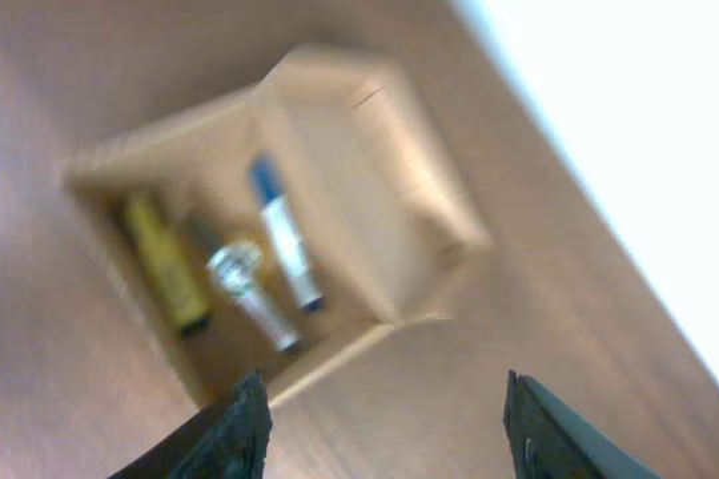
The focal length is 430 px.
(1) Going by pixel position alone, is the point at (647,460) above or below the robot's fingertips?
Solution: Below.
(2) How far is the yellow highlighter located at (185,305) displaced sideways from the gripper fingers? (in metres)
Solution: Left 0.161 metres.
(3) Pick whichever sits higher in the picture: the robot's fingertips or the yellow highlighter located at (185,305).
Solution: The yellow highlighter located at (185,305).
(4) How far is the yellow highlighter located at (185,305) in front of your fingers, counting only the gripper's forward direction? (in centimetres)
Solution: 21.1 centimetres.
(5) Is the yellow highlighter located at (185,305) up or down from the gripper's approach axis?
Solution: Down.
